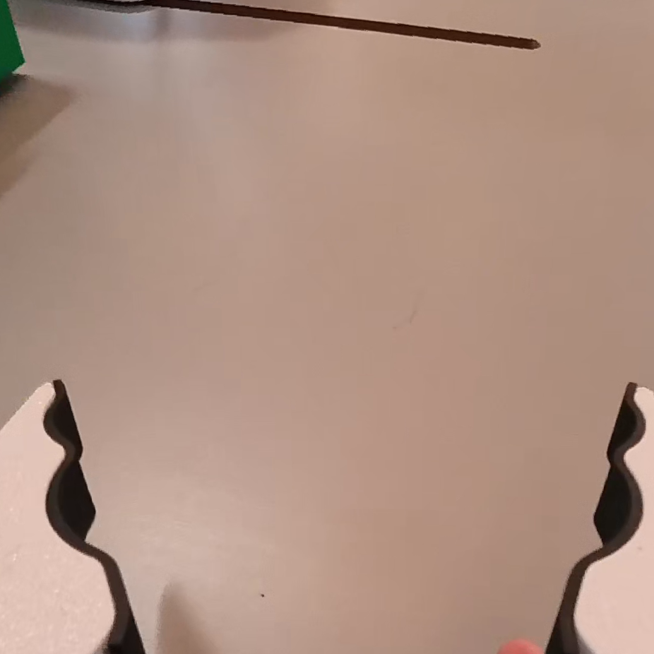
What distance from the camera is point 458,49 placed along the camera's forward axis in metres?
0.471

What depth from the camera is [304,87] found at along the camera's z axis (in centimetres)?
42.1

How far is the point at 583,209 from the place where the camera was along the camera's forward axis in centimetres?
33.2

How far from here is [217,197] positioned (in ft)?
1.080

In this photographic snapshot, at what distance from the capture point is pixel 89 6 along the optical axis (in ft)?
1.654

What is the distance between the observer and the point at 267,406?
0.756 feet

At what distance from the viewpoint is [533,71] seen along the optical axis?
17.64 inches

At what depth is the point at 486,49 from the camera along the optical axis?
1.553 feet
